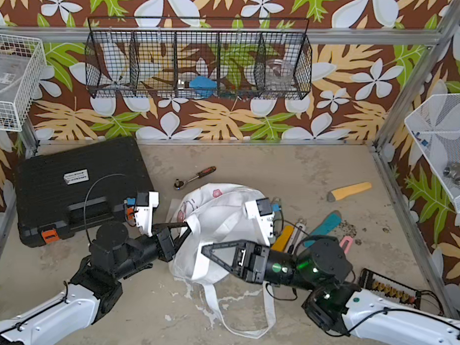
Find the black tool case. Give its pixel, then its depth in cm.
(74, 189), 102.7 cm
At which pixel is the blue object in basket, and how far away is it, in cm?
(201, 84), 94.6 cm
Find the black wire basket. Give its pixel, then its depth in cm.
(136, 66), 100.5 cm
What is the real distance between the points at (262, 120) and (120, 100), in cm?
47.0
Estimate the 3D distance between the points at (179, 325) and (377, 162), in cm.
84.4
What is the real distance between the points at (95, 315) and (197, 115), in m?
0.737
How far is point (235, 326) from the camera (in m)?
0.859
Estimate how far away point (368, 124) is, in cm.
122.4
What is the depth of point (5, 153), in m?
1.104
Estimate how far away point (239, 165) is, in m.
1.171
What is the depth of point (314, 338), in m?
0.846
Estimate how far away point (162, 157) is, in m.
1.197
